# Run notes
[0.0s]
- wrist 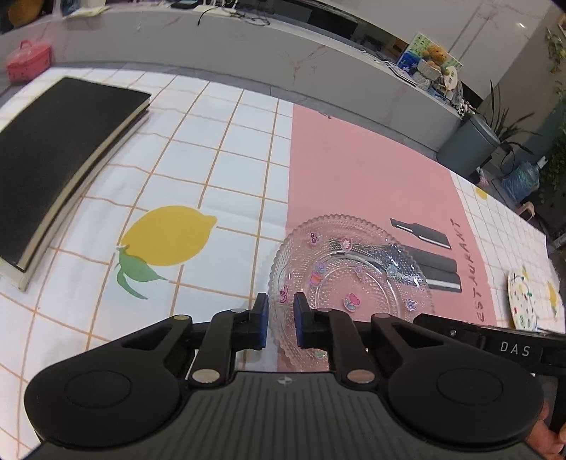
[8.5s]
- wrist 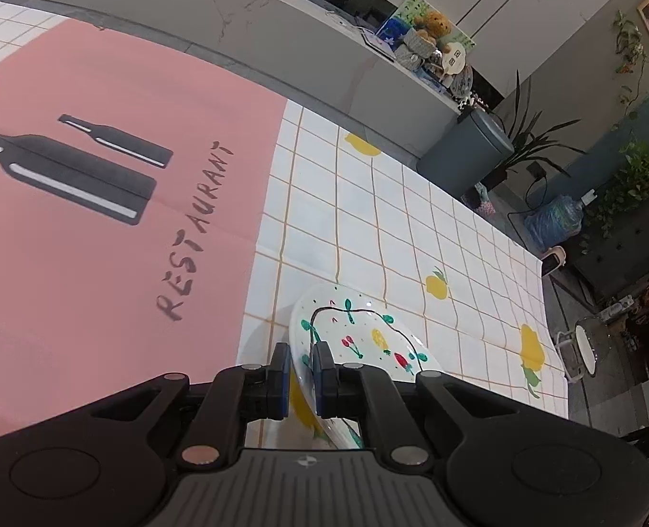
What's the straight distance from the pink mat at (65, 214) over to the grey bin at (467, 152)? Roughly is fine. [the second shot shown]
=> roughly 140 cm
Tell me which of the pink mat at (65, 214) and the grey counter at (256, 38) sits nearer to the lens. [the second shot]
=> I'd say the pink mat.
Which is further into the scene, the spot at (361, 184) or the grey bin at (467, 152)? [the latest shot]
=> I'd go with the grey bin at (467, 152).
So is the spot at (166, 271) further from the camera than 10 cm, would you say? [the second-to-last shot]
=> Yep
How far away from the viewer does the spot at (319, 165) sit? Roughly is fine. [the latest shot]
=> Approximately 34 cm.
